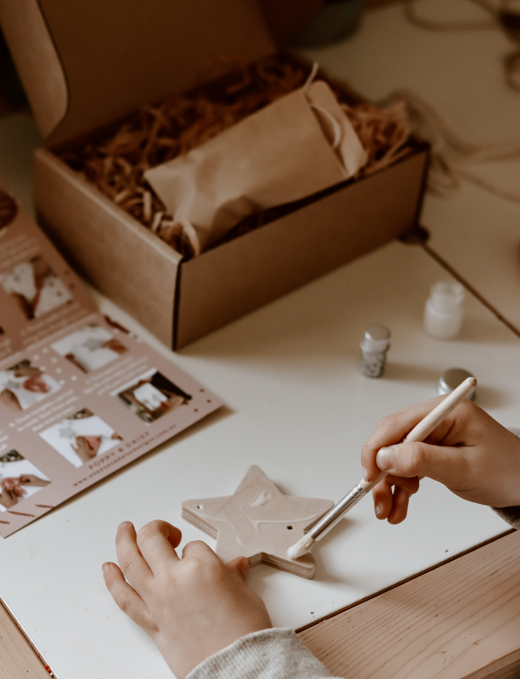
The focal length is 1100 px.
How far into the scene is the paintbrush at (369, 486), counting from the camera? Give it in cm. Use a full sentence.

The distance between the lens and the paintbrush at (369, 486) is 61.6 cm.

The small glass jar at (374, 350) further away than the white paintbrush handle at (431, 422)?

yes

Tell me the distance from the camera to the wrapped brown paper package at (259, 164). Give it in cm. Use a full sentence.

The wrapped brown paper package at (259, 164) lies at roughly 76.9 cm from the camera.

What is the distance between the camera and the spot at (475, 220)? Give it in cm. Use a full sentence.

The distance between the camera and the spot at (475, 220) comes out to 88.6 cm.

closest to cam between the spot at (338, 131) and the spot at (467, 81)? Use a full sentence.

From the camera's viewpoint, the closer of the spot at (338, 131) and the spot at (467, 81) is the spot at (338, 131).

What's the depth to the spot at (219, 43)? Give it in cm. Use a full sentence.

Relative to the camera, the spot at (219, 43) sits at a depth of 90.2 cm.

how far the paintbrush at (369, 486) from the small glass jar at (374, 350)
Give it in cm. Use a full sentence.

The 3D distance between the paintbrush at (369, 486) and the small glass jar at (374, 350) comes to 14.2 cm.

